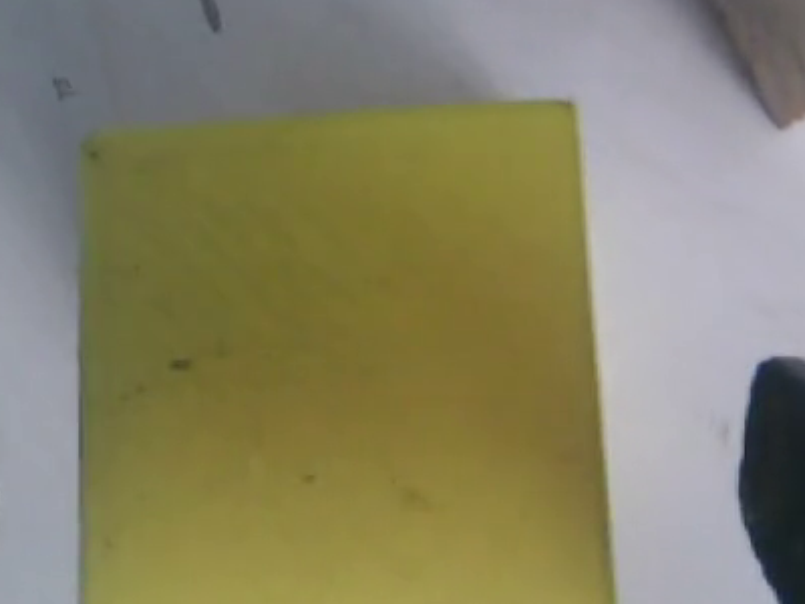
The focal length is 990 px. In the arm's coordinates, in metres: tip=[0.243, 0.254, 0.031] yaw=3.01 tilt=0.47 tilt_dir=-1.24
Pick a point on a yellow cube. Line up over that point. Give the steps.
Yellow cube: pixel (343, 458)
Going straight down, the gripper lands at: (367, 439)
Offset right in the image ≈ -0.001 m
Offset up in the image ≈ 0.000 m
Image right, in the arm's axes = (cos(yaw), sin(yaw)) = (cos(3.01), sin(3.01)) = (-0.991, 0.131)
Image up, in the arm's axes = (-sin(yaw), cos(yaw)) = (-0.131, -0.991)
Move = offset right · image right + offset up · image up = -0.001 · (-0.991, 0.131) + 0.000 · (-0.131, -0.991) = (0.001, 0.000) m
New position = tip + move = (0.243, 0.254) + (0.001, 0.000) = (0.244, 0.254) m
Length of the move = √(0.001² + 0.000²) = 0.001 m
Already lined up (within 0.02 m)? 0.001 < 0.02, so yes
